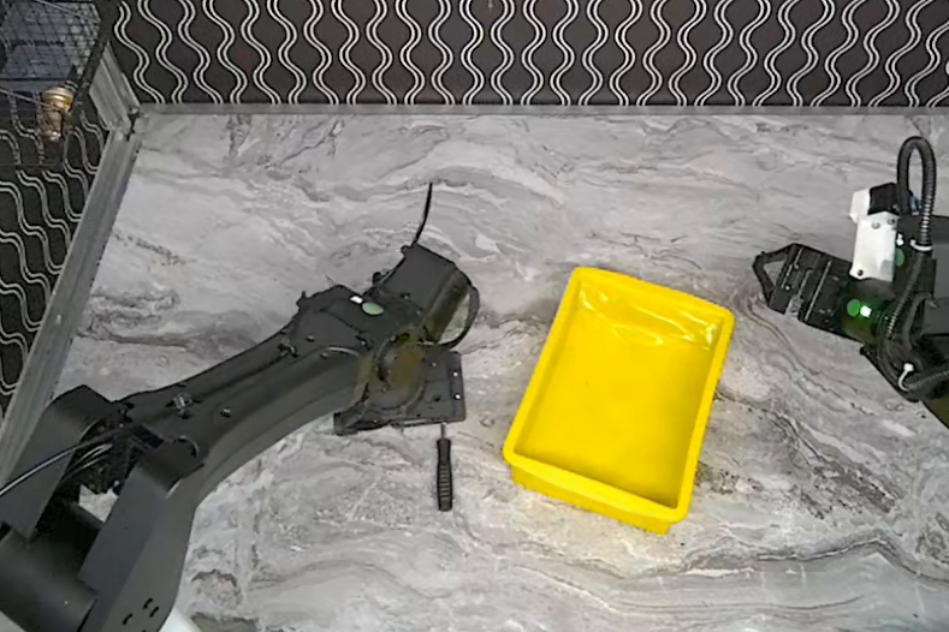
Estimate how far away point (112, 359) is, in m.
0.99
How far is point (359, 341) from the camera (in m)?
0.63
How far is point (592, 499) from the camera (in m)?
0.83
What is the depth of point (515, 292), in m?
1.05
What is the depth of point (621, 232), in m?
1.10
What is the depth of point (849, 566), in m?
0.86
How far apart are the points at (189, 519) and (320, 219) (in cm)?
66.5
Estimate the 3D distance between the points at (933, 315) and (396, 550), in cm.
53.1
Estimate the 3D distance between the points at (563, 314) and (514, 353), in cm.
9.0
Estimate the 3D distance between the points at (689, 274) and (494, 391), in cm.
27.5
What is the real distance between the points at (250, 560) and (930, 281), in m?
0.66
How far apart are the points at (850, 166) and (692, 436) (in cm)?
49.4
